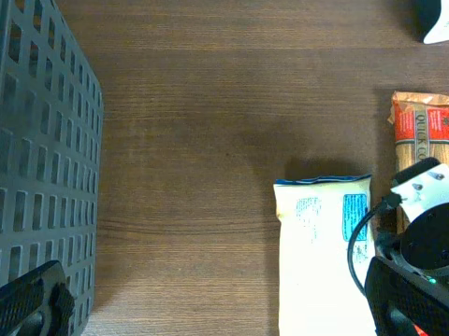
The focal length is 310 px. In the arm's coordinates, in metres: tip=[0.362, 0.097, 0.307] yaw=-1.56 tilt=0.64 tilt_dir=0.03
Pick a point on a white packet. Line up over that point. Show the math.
White packet: pixel (324, 203)
Spot straight below the gripper: (221, 237)
Offset right in the picture ≈ 0.129 m
Offset up in the picture ≈ 0.044 m
Picture right, in the arm's axes = (cos(yaw), sin(yaw)) = (cos(-1.56), sin(-1.56)) = (0.011, -1.000)
Picture up, in the arm's axes = (-sin(yaw), cos(yaw)) = (1.000, 0.011)
Move = offset right × picture right + offset up × picture up = 0.129 × (0.011, -1.000) + 0.044 × (1.000, 0.011) = (0.045, -0.129) m
Target = tip + move = (0.362, 0.097) + (0.045, -0.129) = (0.407, -0.032) m
Distance to move = √(0.045² + (-0.129)²) = 0.137 m
Already lined up (within 0.02 m)? 0.137 ≥ 0.02, so no
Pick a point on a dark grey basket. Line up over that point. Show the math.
Dark grey basket: pixel (22, 215)
Spot straight below the gripper: (221, 237)
Offset right in the picture ≈ -0.141 m
Offset up in the picture ≈ 0.022 m
Picture right, in the arm's axes = (cos(yaw), sin(yaw)) = (cos(-1.56), sin(-1.56)) = (0.011, -1.000)
Picture up, in the arm's axes = (-sin(yaw), cos(yaw)) = (1.000, 0.011)
Move = offset right × picture right + offset up × picture up = -0.141 × (0.011, -1.000) + 0.022 × (1.000, 0.011) = (0.020, 0.141) m
Target = tip + move = (0.362, 0.097) + (0.020, 0.141) = (0.382, 0.238) m
Distance to move = √(0.020² + 0.141²) = 0.142 m
Already lined up (within 0.02 m)? 0.142 ≥ 0.02, so no
